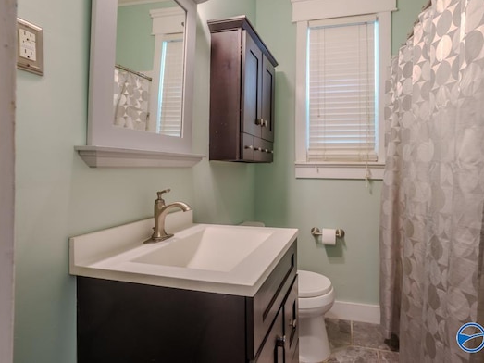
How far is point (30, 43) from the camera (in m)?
0.646
